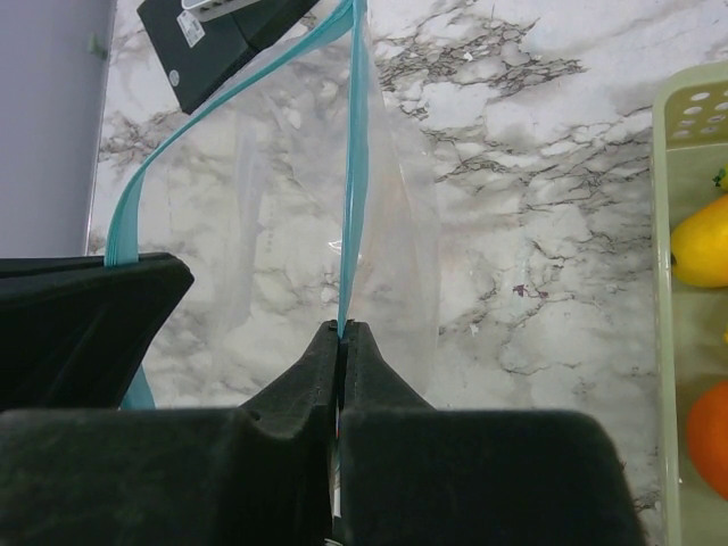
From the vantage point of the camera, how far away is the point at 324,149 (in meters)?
0.42

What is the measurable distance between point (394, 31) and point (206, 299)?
31.8 centimetres

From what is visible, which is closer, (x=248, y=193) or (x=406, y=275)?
(x=406, y=275)

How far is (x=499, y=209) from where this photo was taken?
0.35 m

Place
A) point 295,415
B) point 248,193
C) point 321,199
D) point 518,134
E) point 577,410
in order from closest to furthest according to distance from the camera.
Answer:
point 295,415 < point 577,410 < point 518,134 < point 321,199 < point 248,193

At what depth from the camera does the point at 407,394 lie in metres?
0.09

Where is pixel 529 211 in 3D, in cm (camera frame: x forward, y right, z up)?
(33.7, 12.3, 4.9)

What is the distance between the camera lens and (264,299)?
434 millimetres

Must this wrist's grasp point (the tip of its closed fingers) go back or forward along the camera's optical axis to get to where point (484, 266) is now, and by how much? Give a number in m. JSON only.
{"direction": "forward", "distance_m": 0.200}

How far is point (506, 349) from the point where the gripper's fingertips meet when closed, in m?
0.22

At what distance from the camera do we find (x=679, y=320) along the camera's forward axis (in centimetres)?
29.0

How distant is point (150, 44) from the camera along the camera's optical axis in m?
0.53

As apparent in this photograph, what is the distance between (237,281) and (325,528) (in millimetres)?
397

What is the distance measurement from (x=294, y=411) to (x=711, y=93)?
281 millimetres

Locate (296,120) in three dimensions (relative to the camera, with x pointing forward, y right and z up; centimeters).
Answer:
(43.1, -6.9, 15.2)

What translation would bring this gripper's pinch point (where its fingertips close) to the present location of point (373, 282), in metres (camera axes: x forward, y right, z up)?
(0.226, 0.011, 0.014)

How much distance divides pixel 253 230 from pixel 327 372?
0.37m

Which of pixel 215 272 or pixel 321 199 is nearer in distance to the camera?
pixel 321 199

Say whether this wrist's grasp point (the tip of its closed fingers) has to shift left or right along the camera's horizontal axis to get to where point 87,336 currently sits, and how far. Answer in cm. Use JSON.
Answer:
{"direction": "left", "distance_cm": 8.2}

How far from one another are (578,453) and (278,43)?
494mm

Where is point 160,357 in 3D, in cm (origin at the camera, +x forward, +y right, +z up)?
(48.7, -22.7, -8.9)

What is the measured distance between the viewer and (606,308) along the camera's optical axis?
0.31m

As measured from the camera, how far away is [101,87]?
0.60 meters

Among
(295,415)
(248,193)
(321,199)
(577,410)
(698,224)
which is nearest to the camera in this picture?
(295,415)

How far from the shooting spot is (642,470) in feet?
0.97

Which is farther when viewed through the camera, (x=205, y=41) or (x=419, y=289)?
(x=205, y=41)

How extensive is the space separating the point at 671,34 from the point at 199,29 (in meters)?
0.43
